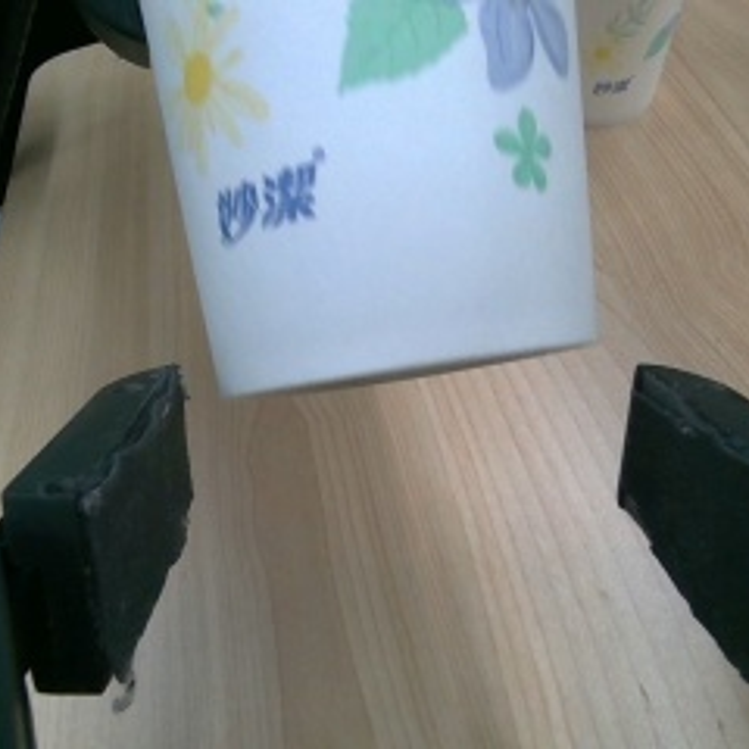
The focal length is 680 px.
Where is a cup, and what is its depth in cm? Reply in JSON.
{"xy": [372, 117], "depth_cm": 7.2}
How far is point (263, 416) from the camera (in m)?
0.241
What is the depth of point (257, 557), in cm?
20.9
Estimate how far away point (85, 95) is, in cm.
40.9
